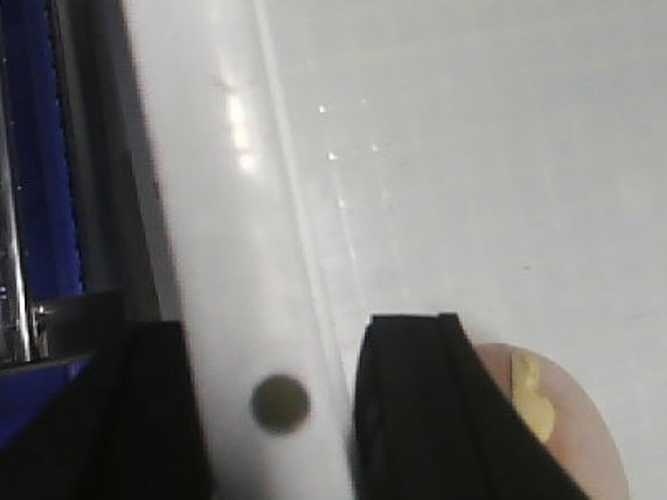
Operator: Looking at this photo, what's the depth of the greyish-pink round plush toy? Measure in cm. Leave out the unit.
Robot: 27.4
Operator: Let me know the depth of the surface at (641, 378). Measure in cm. Leave out the unit.
Robot: 34.6
